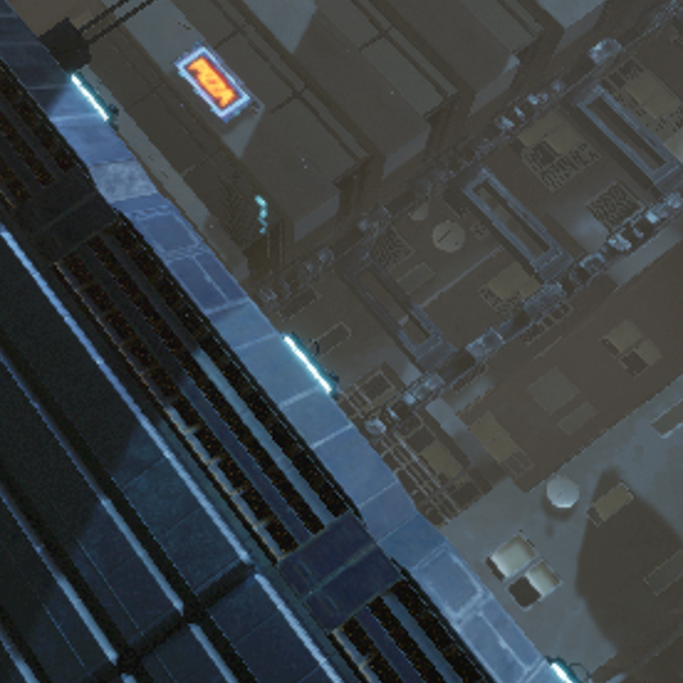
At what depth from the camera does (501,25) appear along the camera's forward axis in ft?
78.9

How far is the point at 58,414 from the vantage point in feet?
30.7

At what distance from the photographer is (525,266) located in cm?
2267

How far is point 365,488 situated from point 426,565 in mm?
1194

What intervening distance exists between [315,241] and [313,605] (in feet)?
49.8

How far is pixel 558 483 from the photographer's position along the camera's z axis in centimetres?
2224

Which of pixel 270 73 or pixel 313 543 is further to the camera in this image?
pixel 270 73

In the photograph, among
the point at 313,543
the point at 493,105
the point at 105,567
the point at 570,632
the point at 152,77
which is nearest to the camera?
the point at 105,567

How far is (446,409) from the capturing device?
22857 millimetres

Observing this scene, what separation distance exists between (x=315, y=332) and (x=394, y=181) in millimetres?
4734

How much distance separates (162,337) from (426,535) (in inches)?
169

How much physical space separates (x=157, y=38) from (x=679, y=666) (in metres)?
22.5

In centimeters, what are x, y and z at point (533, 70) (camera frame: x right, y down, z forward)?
(527, -759, 2555)

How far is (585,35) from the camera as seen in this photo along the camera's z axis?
25.1 m

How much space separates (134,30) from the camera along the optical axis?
23.0 metres

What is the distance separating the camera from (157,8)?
76.3 ft

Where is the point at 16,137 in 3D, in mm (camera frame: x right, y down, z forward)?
(-4730, -2909, 11354)

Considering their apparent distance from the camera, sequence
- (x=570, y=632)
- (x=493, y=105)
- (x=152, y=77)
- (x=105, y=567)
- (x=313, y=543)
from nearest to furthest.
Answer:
(x=105, y=567) < (x=313, y=543) < (x=570, y=632) < (x=152, y=77) < (x=493, y=105)

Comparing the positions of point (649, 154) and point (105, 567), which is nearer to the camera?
point (105, 567)

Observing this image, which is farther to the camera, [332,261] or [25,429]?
[332,261]

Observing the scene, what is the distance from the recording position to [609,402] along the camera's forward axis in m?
28.1

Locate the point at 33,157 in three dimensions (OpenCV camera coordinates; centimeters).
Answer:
(-444, -260, 1126)

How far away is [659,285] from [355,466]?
20928mm
